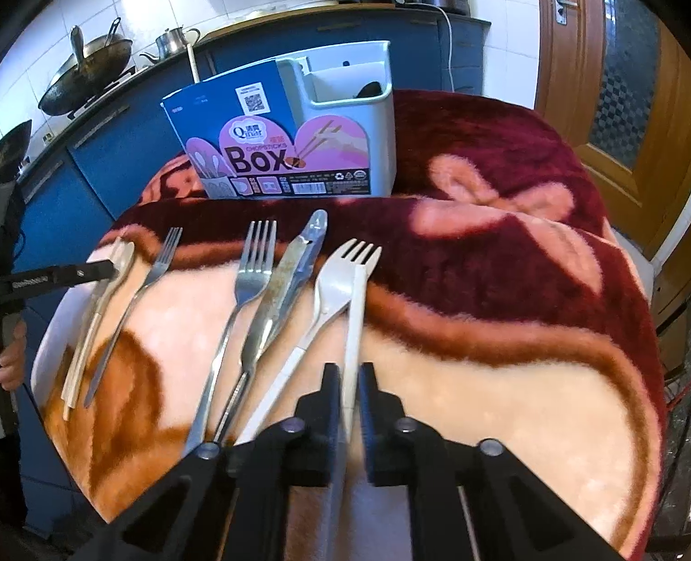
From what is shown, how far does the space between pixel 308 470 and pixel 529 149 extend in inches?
12.82

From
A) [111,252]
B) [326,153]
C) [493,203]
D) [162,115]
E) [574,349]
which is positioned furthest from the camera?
[162,115]

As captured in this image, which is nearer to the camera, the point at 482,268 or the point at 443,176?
the point at 482,268

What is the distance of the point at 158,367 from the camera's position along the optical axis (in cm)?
14.0

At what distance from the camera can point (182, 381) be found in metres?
0.13

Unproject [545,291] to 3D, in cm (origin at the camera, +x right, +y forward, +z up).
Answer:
(11.4, 13.0, -0.4)

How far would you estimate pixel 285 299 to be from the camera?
152mm

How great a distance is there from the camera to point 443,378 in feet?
0.38

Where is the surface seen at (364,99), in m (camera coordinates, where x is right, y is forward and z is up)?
(0.011, 0.148, 0.114)

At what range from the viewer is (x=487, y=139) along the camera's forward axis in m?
0.25

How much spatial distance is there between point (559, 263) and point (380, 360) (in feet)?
0.43

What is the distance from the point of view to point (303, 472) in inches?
2.44

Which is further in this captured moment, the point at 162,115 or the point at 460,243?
the point at 162,115

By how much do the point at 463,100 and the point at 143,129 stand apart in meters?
0.64

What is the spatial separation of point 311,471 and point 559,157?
33.9cm

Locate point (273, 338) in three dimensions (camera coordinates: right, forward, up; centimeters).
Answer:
(-3.7, 13.9, -3.0)

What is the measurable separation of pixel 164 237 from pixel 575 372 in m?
0.32

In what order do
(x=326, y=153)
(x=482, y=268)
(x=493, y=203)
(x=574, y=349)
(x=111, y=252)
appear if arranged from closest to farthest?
1. (x=574, y=349)
2. (x=482, y=268)
3. (x=326, y=153)
4. (x=493, y=203)
5. (x=111, y=252)

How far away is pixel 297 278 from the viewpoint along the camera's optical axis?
15.9 cm

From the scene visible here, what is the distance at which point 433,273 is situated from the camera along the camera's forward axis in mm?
151

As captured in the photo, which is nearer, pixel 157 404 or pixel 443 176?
pixel 157 404

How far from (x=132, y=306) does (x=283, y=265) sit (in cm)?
13.8

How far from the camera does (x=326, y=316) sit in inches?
5.60
